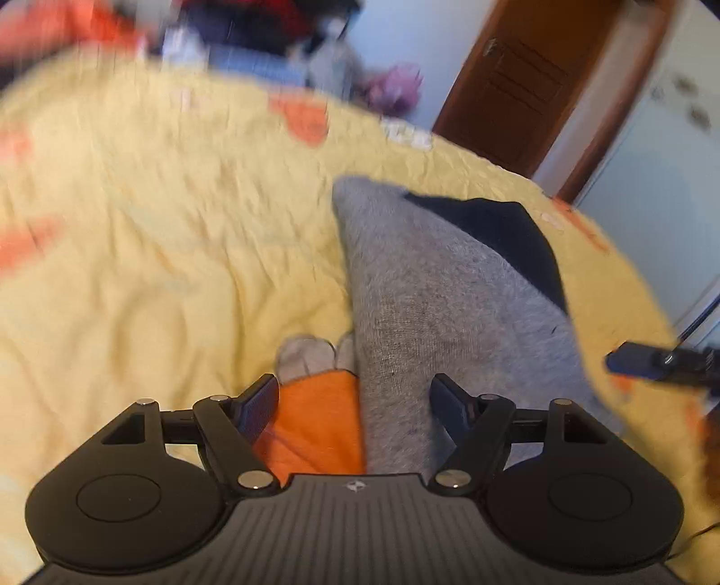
> What's the z-distance of the spot at column 463, row 144 from the camera (centimeters)? Format: JSON
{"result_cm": 212.8}
> which one closer to camera, the spot at column 340, row 35 or the yellow bedspread @ column 158, row 252? Format: JSON
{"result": "yellow bedspread @ column 158, row 252"}
> What's the depth of the spot at column 422, row 515 in this frame (centimeters)? Format: JSON
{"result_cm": 5.0}
> What depth would a depth sensor at the camera report for the spot at column 478, row 305 (centimeters)? Format: JSON
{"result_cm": 20.5}
> For this image, is the spot at column 398, row 39 less than 300cm away from the camera? Format: JSON
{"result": true}
> how far the yellow bedspread @ column 158, row 252 from the spot at column 422, row 515
Report lengths in centimeters. Format: JSON
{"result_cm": 20.9}
> which of the spot at column 407, row 262 and the spot at column 165, row 422 does the camera see from farther away
Format: JSON
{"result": "spot at column 407, row 262"}
> If you stretched a string from the spot at column 165, row 422 straight to the spot at column 463, row 144, how long would it be (centimeters)? Format: JSON
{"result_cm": 248.3}
